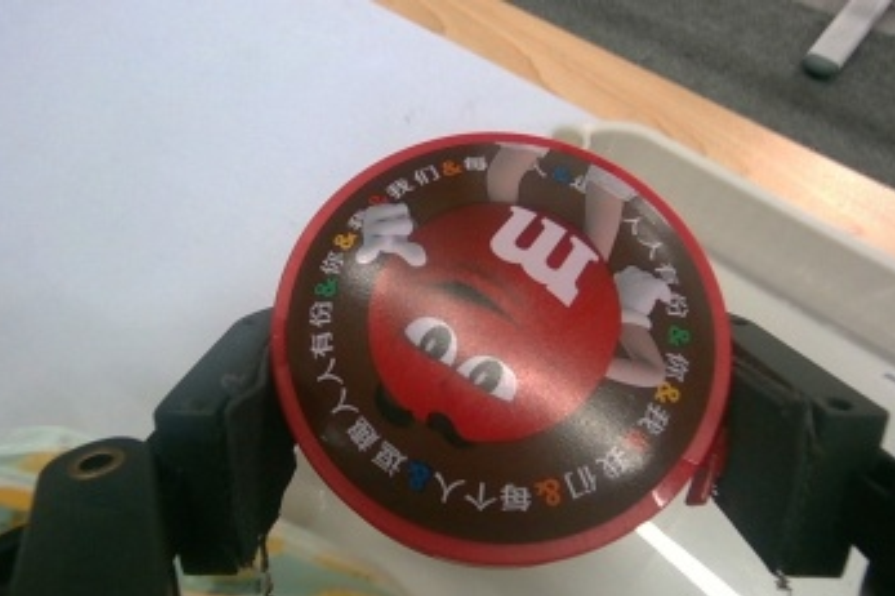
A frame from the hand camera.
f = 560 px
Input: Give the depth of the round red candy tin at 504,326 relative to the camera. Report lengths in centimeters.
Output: 6.5
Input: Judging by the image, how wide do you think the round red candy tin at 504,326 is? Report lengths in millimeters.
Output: 54
